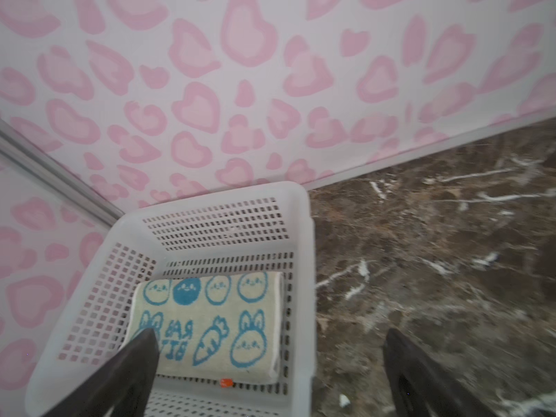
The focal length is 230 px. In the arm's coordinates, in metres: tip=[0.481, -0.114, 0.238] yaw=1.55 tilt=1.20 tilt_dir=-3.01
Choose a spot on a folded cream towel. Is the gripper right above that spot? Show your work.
Folded cream towel: pixel (210, 325)
Spot straight below the gripper: (338, 392)
Gap right in the image: about -0.163 m
Gap up in the image: about 0.077 m
Image right, in the arm's axes = (cos(yaw), sin(yaw)) = (cos(1.55), sin(1.55)) = (0.021, 1.000)
Image up, in the arm's axes = (-sin(yaw), cos(yaw)) = (-1.000, 0.021)
Move = gap right * image right + gap up * image up = -0.163 * (0.021, 1.000) + 0.077 * (-1.000, 0.021) = (-0.080, -0.161) m
New position = tip + move = (0.481, -0.114) + (-0.080, -0.161) = (0.401, -0.275) m
Length of the move = sqrt((-0.080)^2 + (-0.161)^2) = 0.180 m
Lined up (within 0.02 m)? 0.180 >= 0.02, so no
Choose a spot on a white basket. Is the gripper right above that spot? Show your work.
White basket: pixel (305, 252)
Spot straight below the gripper: (338, 392)
Gap right in the image: about 0.000 m
Gap up in the image: about 0.104 m
Image right, in the arm's axes = (cos(yaw), sin(yaw)) = (cos(1.55), sin(1.55)) = (0.021, 1.000)
Image up, in the arm's axes = (-sin(yaw), cos(yaw)) = (-1.000, 0.021)
Move = gap right * image right + gap up * image up = 0.000 * (0.021, 1.000) + 0.104 * (-1.000, 0.021) = (-0.104, 0.002) m
New position = tip + move = (0.481, -0.114) + (-0.104, 0.002) = (0.377, -0.112) m
Length of the move = sqrt((-0.104)^2 + 0.002^2) = 0.104 m
Lined up (within 0.02 m)? 0.104 >= 0.02, so no
